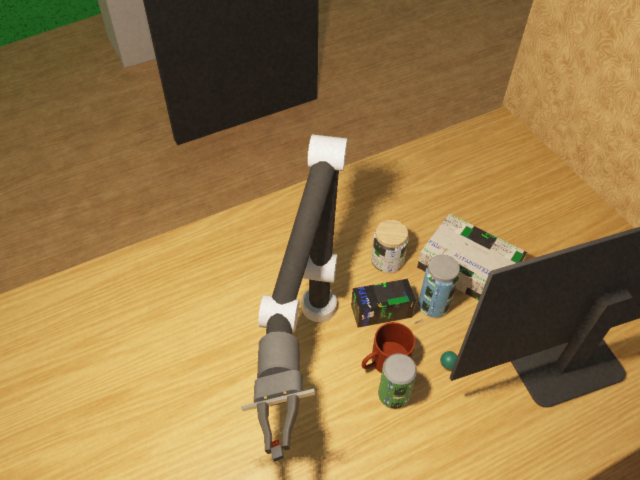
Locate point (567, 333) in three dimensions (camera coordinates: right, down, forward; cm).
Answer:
(48.9, 18.5, 126.8)

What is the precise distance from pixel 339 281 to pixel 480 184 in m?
0.498

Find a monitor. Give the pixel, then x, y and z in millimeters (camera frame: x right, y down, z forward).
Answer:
(557, 315), at (436, 139, 1180)

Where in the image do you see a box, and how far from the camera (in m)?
[470,253], 1.492 m

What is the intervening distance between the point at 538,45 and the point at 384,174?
52.8 cm

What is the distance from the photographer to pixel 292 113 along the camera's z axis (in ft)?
9.514

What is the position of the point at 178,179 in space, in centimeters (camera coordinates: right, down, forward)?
(-58.1, -24.8, 263.7)

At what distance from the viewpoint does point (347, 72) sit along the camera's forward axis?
3089 millimetres

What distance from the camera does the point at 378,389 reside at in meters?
1.334

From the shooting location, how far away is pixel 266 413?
3.378 feet

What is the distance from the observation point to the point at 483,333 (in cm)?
112.7

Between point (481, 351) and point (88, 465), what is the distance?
0.783 m

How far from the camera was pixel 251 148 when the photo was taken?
2756 mm

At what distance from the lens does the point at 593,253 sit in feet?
3.385

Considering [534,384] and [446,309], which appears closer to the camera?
[534,384]

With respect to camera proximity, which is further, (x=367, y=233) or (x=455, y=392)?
(x=367, y=233)

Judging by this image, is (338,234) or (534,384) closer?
(534,384)

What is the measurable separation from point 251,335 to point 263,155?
1.428 meters

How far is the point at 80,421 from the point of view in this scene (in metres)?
1.297
